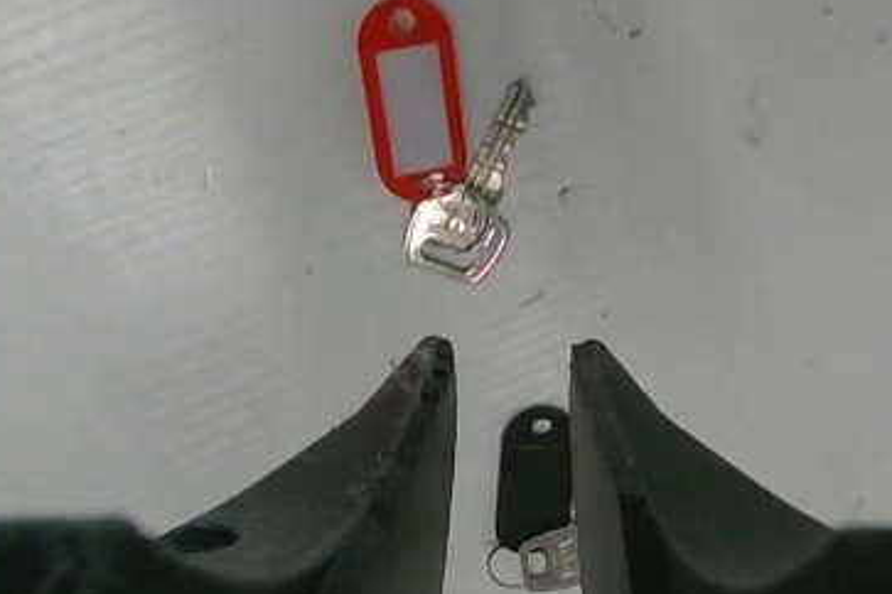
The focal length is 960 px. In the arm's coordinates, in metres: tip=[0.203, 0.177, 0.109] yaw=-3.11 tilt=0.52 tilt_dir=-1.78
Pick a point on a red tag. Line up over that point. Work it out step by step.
Red tag: pixel (406, 33)
Spot straight below the gripper: (465, 177)
Gap right in the picture: about -0.013 m
Gap up in the picture: about 0.035 m
Picture right, in the arm's axes = (cos(yaw), sin(yaw)) = (cos(-3.11), sin(-3.11)) = (-1.000, -0.032)
Picture up, in the arm's axes = (-sin(yaw), cos(yaw)) = (0.032, -1.000)
Move = gap right * picture right + gap up * picture up = -0.013 * (-1.000, -0.032) + 0.035 * (0.032, -1.000) = (0.014, -0.035) m
Goal = tip + move = (0.203, 0.177) + (0.014, -0.035) = (0.217, 0.142) m
Distance to move = sqrt(0.014^2 + (-0.035)^2) = 0.038 m
Already lined up (within 0.02 m)? 0.038 >= 0.02, so no
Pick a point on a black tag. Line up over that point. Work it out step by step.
Black tag: pixel (536, 450)
Spot straight below the gripper: (465, 177)
Gap right in the picture: about 0.018 m
Gap up in the picture: about -0.080 m
Picture right, in the arm's axes = (cos(yaw), sin(yaw)) = (cos(-3.11), sin(-3.11)) = (-1.000, -0.032)
Picture up, in the arm's axes = (-sin(yaw), cos(yaw)) = (0.032, -1.000)
Move = gap right * picture right + gap up * picture up = 0.018 * (-1.000, -0.032) + (-0.080) * (0.032, -1.000) = (-0.021, 0.079) m
Goal = tip + move = (0.203, 0.177) + (-0.021, 0.079) = (0.182, 0.256) m
Distance to move = sqrt((-0.021)^2 + 0.079^2) = 0.082 m
Already lined up (within 0.02 m)? 0.082 >= 0.02, so no
